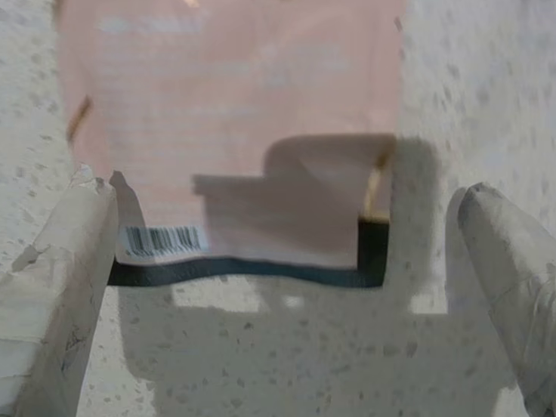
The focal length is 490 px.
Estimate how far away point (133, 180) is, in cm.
13.1
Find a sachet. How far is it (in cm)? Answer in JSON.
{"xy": [234, 110], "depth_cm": 12.3}
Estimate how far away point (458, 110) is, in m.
0.12
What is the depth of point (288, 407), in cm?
16.0
